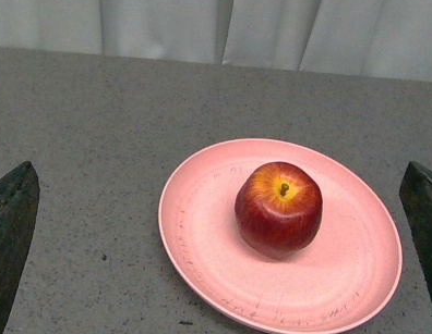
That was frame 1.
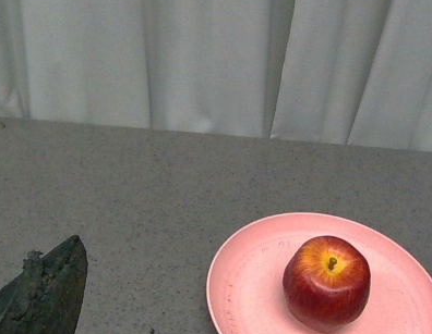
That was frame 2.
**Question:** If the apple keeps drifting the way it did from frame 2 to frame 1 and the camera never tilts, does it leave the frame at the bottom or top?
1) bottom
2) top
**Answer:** 2

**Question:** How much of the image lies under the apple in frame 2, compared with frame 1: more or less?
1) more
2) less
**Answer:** 2

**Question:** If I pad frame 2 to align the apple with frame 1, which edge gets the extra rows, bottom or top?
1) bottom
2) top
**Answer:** 1

